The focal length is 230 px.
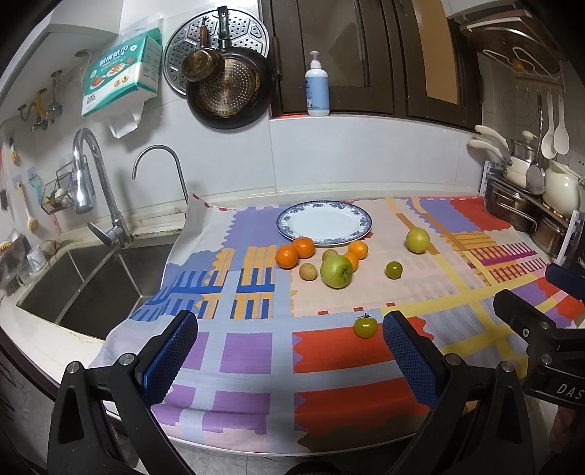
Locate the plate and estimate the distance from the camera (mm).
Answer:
(324,221), 526 mm

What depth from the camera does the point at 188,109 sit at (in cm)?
46.6

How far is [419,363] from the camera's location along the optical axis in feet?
0.220

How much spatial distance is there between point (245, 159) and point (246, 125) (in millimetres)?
92

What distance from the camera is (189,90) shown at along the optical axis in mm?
410

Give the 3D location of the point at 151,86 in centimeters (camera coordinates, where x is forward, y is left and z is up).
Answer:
(37.1, 34.5, 40.7)

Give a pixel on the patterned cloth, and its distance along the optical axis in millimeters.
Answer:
[255,350], 253 millimeters

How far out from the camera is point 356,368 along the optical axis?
0.719 ft

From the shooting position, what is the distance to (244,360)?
0.240 metres

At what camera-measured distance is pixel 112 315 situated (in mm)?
346

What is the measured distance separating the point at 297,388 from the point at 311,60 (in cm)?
72.1

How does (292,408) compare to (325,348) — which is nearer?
(292,408)

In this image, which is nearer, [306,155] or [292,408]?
[292,408]

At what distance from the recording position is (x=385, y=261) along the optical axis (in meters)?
0.381

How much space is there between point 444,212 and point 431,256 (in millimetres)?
258

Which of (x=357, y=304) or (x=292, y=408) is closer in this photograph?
(x=292, y=408)

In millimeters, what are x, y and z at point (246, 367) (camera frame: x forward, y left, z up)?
(234, 51, -139)

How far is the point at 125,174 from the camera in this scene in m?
0.550

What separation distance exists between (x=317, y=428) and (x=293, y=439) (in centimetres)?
2.4
